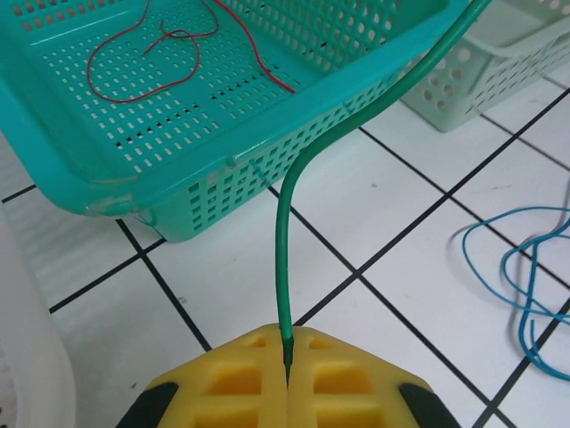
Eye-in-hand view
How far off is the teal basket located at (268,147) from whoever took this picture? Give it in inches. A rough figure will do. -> About 6 in
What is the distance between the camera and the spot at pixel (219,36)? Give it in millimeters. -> About 363 mm
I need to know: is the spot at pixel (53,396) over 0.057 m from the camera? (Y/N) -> Y
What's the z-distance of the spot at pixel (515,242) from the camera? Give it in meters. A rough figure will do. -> About 0.24 m
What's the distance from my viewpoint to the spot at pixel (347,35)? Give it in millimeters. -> About 289 mm
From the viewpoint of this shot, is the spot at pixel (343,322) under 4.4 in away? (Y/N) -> N
